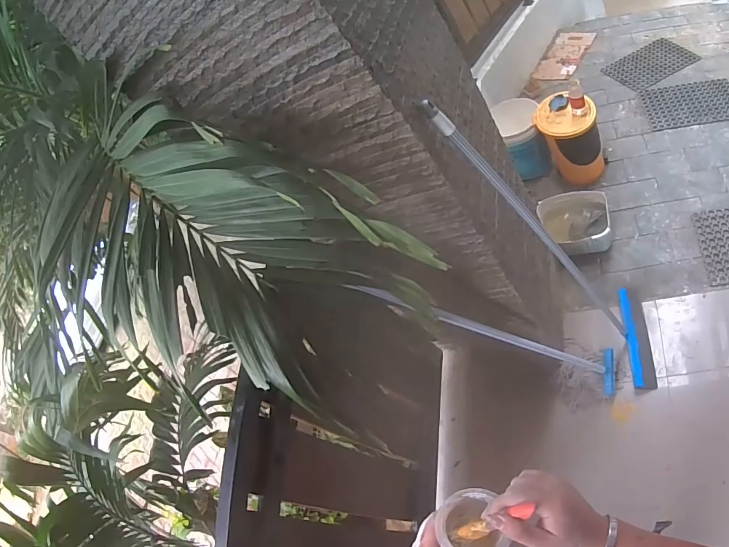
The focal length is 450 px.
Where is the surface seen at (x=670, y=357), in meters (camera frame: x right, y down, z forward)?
(1.056, 0.281, 1.276)

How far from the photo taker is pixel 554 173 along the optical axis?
204.8cm

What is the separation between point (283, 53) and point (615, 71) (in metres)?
2.441

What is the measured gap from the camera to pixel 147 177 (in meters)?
0.809

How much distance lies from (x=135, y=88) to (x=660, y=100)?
2.454 metres

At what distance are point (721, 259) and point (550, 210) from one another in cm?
75.5

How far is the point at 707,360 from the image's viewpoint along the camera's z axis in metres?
1.231

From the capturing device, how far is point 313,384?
2.657ft

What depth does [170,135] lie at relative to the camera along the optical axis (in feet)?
2.687

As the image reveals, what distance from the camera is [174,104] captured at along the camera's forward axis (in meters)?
0.647

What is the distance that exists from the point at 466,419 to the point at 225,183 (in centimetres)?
110.6

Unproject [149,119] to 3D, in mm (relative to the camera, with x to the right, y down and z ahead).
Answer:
(-337, -234, 599)

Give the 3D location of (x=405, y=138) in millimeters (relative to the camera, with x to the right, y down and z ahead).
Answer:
(61, -226, 727)

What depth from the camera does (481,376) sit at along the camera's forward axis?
143.6 centimetres

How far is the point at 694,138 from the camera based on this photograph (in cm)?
169.6

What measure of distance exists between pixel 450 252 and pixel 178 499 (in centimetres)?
136.1

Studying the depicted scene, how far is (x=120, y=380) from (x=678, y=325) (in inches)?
68.03

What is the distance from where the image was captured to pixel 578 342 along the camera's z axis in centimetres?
150.5
